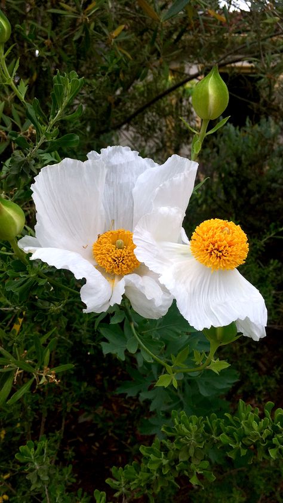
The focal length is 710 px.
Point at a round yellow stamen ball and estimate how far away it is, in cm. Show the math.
Position in the image: (219, 244)
Opposite edges: (191, 237), (247, 251)
Span in the image = sqrt((247 - 191)**2 + (251 - 237)**2) = 58 px
Physical span ~ 4.0 cm
Depth = focal length * physical span / span in the image = 710 * 4.0 / 58 = 49.0 cm
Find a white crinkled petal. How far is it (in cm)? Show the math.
Position in the image: (212, 295)
Opposite edges: (161, 276), (266, 314)
Span in the image = sqrt((266 - 161)**2 + (314 - 276)**2) = 112 px
Physical span ~ 7.8 cm
Depth = focal length * physical span / span in the image = 710 * 7.8 / 112 = 49.4 cm
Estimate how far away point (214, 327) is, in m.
0.49
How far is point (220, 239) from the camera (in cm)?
49.5
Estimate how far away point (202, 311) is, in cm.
48.9
